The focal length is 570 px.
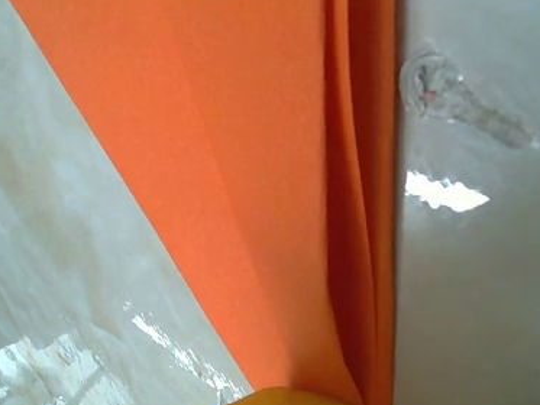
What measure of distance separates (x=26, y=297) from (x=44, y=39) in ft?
0.307

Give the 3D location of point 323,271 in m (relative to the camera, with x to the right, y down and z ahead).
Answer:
(0.007, 0.009, 0.072)

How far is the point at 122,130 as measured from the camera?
97mm

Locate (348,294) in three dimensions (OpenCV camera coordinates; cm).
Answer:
(1.0, 1.2, 7.1)

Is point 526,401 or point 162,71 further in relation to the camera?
point 162,71

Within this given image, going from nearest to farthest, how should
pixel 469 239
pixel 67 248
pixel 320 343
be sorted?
pixel 469 239 < pixel 320 343 < pixel 67 248

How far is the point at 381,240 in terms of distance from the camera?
0.213ft

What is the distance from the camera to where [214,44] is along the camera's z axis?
73 millimetres

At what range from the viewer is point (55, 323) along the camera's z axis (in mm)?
163

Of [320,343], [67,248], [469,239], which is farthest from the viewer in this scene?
[67,248]

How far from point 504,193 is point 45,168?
10.7cm

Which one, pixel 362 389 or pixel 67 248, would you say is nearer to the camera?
pixel 362 389

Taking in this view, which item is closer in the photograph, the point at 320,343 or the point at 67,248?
the point at 320,343

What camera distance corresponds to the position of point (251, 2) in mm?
66

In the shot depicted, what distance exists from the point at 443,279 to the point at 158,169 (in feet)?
0.168

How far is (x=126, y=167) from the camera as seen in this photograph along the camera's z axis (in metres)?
0.101

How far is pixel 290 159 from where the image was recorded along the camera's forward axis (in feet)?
0.230

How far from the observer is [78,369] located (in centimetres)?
16.2

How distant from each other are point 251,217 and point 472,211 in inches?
1.31

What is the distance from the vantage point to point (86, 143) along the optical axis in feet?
0.367

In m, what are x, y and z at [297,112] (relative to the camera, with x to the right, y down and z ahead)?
(0.003, -0.011, 0.066)
